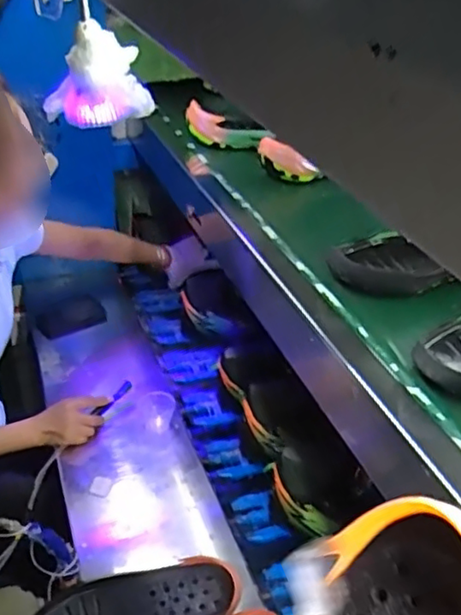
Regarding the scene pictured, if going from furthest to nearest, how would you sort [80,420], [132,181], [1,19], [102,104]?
[132,181] → [1,19] → [80,420] → [102,104]

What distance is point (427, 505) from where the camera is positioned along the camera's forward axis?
12.64 inches

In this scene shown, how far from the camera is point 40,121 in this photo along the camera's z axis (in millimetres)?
1369

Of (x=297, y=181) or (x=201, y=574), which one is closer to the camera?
(x=201, y=574)

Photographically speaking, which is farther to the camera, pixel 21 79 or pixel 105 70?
pixel 21 79

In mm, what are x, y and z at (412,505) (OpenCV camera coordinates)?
(94, 104, 323)

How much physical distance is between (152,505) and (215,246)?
747 millimetres

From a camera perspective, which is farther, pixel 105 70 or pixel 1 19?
pixel 1 19

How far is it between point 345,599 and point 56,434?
2.605 feet

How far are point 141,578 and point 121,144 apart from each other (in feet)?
3.266

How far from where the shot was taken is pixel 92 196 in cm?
154.7

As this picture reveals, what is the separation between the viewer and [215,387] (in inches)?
49.33

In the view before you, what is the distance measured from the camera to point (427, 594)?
0.324 m

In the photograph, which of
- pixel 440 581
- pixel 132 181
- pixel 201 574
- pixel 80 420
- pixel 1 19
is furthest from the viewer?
pixel 132 181

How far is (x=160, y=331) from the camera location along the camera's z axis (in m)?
1.446

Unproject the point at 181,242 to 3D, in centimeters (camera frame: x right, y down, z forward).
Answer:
(-12.5, -14.8, 155.7)

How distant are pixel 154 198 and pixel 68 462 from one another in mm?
726

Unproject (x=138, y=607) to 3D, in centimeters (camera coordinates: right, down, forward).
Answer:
(-11.6, 38.2, 72.8)

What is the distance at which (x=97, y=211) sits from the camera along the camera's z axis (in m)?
1.577

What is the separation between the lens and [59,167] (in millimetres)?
1476

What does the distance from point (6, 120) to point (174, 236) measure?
2.213 ft

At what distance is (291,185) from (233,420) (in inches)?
16.89

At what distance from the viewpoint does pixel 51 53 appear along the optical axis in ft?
4.048
